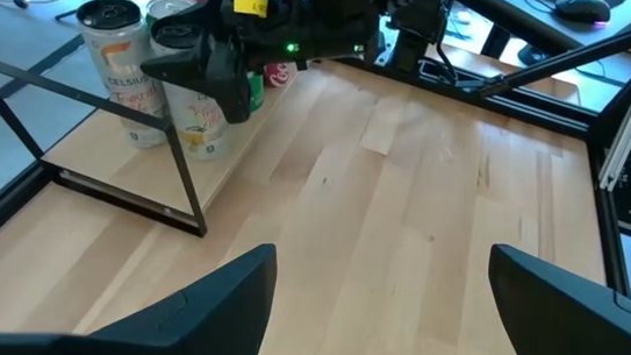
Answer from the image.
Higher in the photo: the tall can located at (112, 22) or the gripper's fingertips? the tall can located at (112, 22)
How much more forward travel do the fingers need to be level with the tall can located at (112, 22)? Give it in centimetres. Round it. 28 cm
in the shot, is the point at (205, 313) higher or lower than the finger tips lower
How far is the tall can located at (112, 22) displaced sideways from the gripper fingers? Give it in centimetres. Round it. 22 cm to the left
